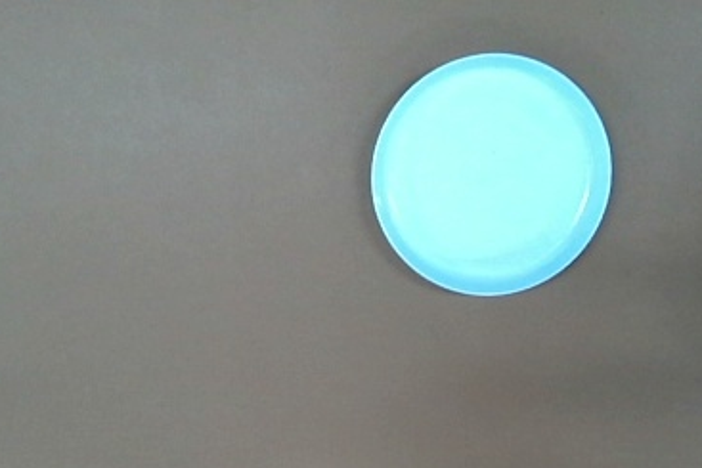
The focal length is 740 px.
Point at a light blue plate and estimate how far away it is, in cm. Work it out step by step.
Pixel: (492, 172)
Edge pixels: (491, 54), (491, 295)
Size in the image = 295 − 54 = 241 px
True size ≈ 18.4 cm
Depth = focal length × true size ÷ size in the image = 740 × 18.4 ÷ 241 = 56.5 cm
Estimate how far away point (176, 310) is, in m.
0.635
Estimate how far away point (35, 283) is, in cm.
63.8
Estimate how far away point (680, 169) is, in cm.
58.1
